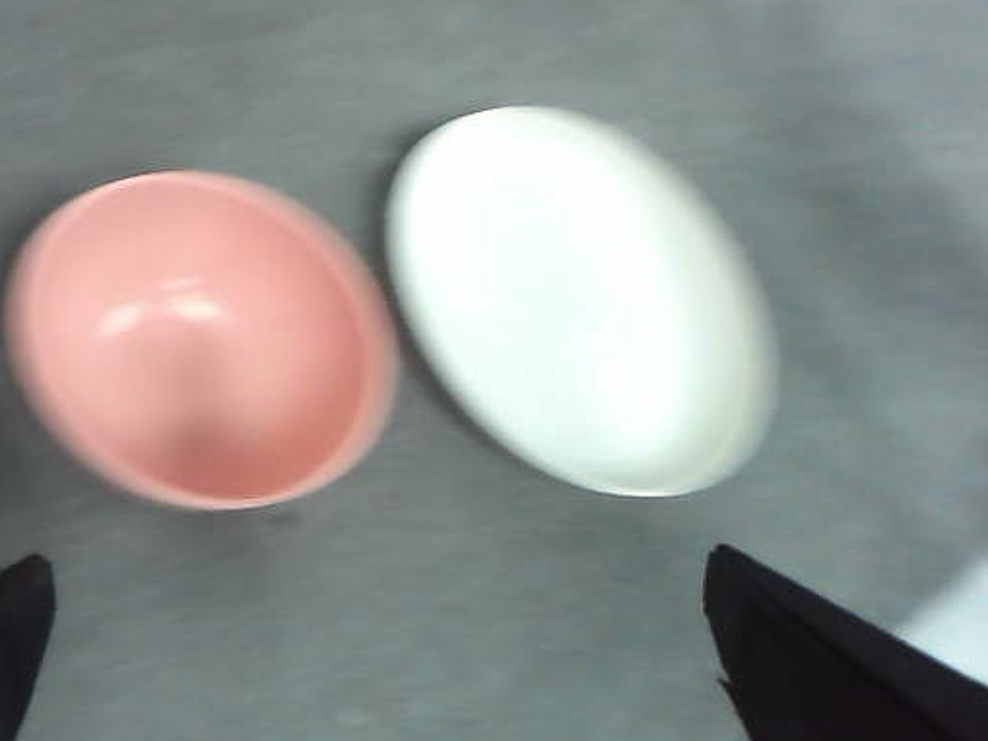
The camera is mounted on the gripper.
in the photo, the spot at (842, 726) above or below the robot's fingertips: below
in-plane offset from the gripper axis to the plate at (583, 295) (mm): right: 97; down: 49
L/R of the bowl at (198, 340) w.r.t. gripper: left
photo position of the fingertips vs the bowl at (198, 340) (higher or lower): lower
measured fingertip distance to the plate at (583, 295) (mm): 331
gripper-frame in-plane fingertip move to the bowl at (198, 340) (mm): left: 71; down: 38
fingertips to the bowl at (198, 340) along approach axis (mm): 212
